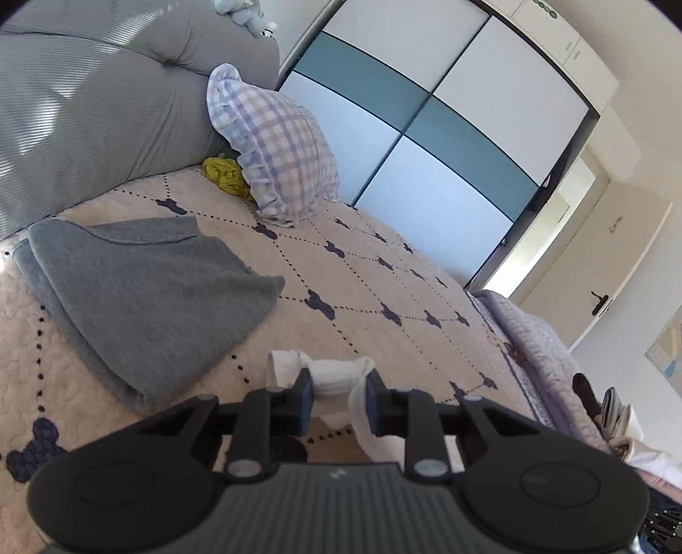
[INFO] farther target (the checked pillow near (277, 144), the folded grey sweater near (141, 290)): the checked pillow
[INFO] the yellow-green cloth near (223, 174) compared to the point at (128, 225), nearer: the point at (128, 225)
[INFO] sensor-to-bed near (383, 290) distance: 771 millimetres
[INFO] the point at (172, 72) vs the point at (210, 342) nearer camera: the point at (210, 342)
